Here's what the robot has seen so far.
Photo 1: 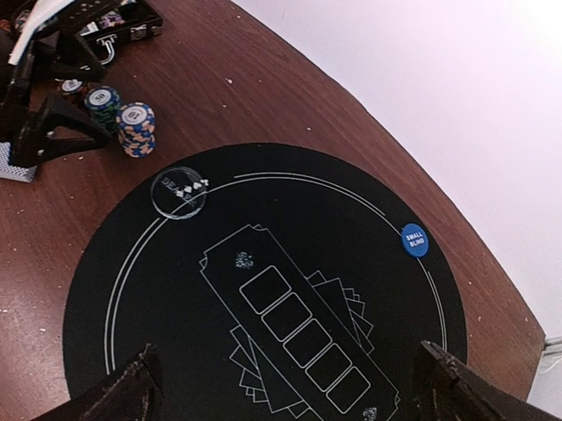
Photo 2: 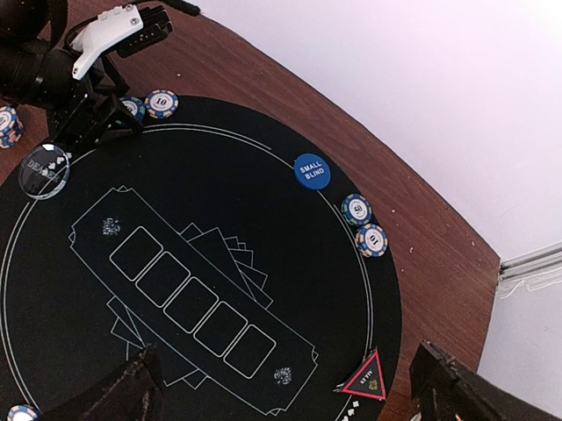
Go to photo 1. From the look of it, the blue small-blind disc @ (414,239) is 380 mm from the camera.
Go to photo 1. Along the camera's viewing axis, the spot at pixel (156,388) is 84 mm out.
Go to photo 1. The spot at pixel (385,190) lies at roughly 407 mm from the camera.
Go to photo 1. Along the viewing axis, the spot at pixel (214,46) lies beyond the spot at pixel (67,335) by 231 mm.
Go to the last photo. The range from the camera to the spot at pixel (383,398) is 274 mm.
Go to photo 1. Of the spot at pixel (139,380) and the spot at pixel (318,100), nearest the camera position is the spot at pixel (139,380).
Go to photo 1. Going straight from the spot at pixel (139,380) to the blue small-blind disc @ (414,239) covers 377 mm.
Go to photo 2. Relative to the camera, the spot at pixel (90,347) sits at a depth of 206 mm.
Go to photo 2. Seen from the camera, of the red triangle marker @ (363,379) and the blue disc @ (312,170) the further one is the blue disc.
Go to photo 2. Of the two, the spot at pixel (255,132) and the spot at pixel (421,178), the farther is the spot at pixel (421,178).
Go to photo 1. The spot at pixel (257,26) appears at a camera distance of 505 mm.
